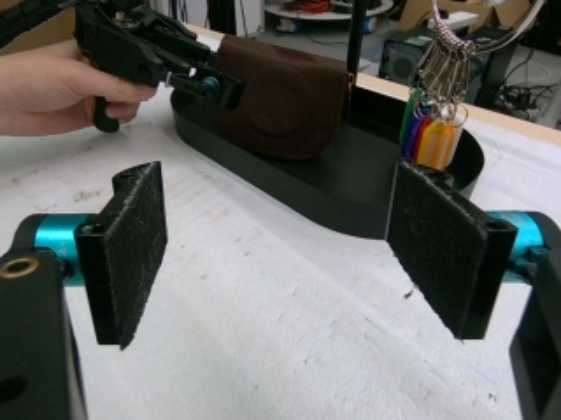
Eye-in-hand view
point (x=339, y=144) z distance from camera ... 35cm.
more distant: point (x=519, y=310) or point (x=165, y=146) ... Point (x=165, y=146).
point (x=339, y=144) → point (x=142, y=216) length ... 28cm.
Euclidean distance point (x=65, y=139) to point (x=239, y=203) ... 21cm.
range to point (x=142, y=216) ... 9cm.
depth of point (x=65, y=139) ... 36cm.
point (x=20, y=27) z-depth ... 31cm.
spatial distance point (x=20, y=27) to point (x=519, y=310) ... 42cm.
